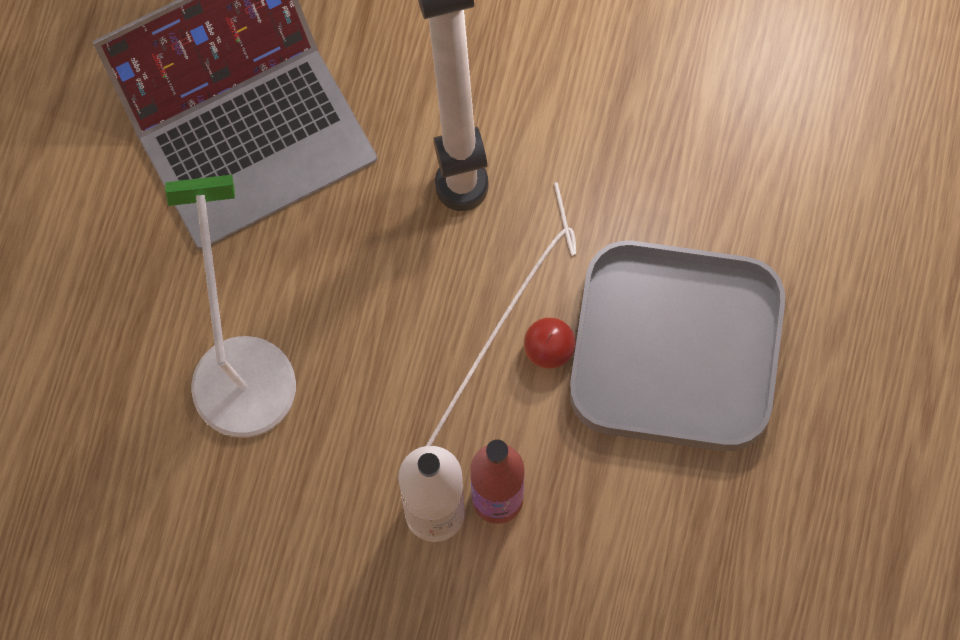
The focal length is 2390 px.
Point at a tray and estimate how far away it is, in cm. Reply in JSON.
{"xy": [677, 345], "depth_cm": 358.8}
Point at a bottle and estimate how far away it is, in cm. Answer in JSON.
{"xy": [497, 482], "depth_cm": 331.2}
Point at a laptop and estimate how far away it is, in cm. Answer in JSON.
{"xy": [235, 105], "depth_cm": 369.6}
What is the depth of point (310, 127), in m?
3.68
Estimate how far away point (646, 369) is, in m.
3.58
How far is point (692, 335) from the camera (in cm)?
359.2
